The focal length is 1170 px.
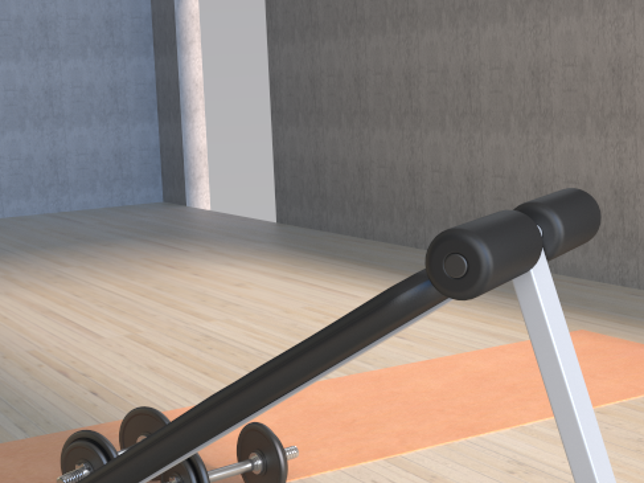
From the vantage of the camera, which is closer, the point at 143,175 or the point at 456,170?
the point at 456,170

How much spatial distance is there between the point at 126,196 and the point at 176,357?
5.14 metres

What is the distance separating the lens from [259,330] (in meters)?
4.33

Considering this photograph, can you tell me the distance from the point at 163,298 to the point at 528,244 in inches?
149

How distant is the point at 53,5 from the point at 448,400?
20.0 feet

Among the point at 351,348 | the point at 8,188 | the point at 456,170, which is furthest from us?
the point at 8,188

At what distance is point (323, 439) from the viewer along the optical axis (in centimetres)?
300

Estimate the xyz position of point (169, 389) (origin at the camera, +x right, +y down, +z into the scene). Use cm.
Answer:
(-46, 45, 356)

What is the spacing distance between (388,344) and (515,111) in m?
1.73

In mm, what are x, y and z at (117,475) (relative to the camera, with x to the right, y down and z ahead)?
(-286, 326, 1645)

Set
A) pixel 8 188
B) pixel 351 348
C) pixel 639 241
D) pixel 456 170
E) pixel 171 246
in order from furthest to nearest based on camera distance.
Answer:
pixel 8 188
pixel 171 246
pixel 456 170
pixel 639 241
pixel 351 348

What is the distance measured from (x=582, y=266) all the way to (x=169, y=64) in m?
4.53

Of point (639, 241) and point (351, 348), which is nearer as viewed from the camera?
point (351, 348)

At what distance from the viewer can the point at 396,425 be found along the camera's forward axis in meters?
3.09

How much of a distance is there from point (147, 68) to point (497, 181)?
13.8 ft

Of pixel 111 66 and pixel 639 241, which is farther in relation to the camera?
pixel 111 66

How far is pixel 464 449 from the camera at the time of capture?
2.88 m

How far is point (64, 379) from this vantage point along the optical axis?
3749 mm

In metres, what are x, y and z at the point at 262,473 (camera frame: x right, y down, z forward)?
(-0.13, 0.51, 2.58)

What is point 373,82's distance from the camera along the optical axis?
20.7 ft

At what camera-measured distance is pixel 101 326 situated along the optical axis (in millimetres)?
4538

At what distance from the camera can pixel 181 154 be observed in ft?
28.5

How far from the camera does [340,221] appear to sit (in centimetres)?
677
